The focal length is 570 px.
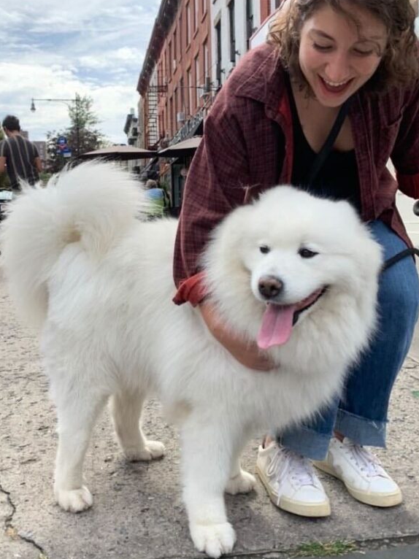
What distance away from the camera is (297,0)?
67.4 inches

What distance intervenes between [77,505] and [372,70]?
1658 mm

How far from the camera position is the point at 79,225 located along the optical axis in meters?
1.96

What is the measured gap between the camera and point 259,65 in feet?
6.02

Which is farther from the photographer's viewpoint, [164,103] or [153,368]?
[164,103]

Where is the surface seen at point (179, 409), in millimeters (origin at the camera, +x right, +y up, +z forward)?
(-96, -416, 1858)

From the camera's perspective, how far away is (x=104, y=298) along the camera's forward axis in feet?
6.19

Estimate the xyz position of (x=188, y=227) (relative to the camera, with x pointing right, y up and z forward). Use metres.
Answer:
(-0.07, 0.17, 1.79)

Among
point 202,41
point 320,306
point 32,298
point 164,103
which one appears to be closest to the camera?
point 320,306

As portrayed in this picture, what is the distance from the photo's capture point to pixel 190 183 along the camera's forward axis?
1885mm

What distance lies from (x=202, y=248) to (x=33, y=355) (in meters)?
2.31

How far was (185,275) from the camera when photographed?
177 centimetres

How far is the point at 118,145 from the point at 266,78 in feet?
52.1

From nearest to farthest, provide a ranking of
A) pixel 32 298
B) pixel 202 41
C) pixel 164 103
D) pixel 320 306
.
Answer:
pixel 320 306, pixel 32 298, pixel 202 41, pixel 164 103

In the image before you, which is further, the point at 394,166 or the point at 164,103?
the point at 164,103

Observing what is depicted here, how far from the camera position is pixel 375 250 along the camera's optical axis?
67.7 inches

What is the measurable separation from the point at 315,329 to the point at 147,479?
0.94 meters

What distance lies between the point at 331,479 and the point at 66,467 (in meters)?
0.99

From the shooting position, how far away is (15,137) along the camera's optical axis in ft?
22.0

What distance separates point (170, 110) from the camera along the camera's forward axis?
33967 mm

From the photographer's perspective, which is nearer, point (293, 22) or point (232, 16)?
point (293, 22)

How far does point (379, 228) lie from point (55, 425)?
1.63m

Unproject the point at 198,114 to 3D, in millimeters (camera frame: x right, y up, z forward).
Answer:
(-492, 7196, 24370)
